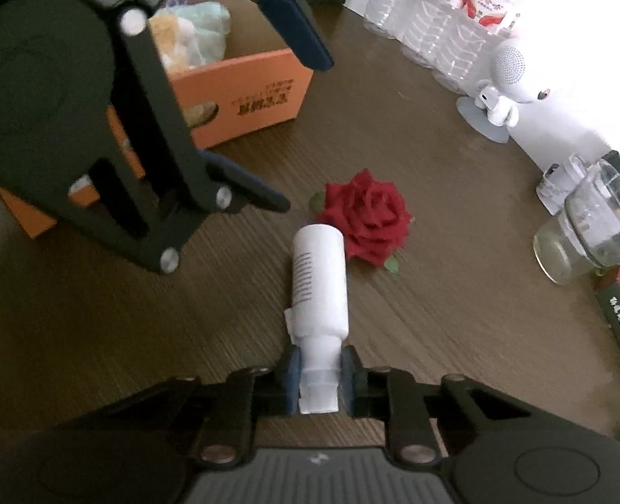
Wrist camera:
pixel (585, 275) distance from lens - 283 millimeters
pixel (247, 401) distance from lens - 75 millimeters
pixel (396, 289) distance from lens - 209 millimeters
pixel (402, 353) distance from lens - 188 millimeters
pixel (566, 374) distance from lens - 212 millimeters
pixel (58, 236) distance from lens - 169 millimeters
